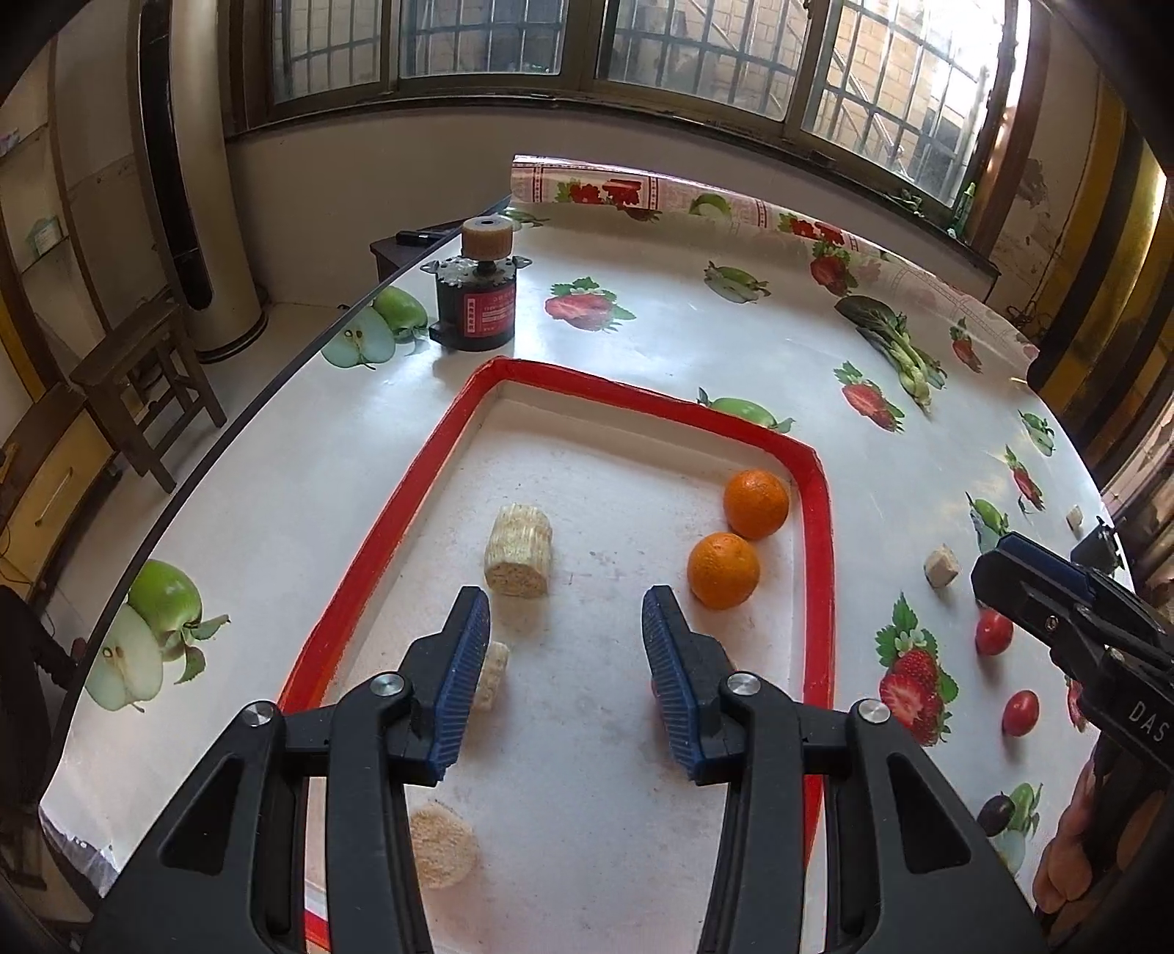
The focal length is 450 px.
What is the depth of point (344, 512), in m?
0.216
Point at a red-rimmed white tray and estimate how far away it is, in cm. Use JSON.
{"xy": [596, 836], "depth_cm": 13.6}
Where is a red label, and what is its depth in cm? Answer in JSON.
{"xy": [486, 310], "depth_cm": 28.8}
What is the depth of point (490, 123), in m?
1.001
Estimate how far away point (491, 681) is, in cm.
15.6
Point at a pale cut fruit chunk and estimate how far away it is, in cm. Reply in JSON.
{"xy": [519, 541], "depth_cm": 18.8}
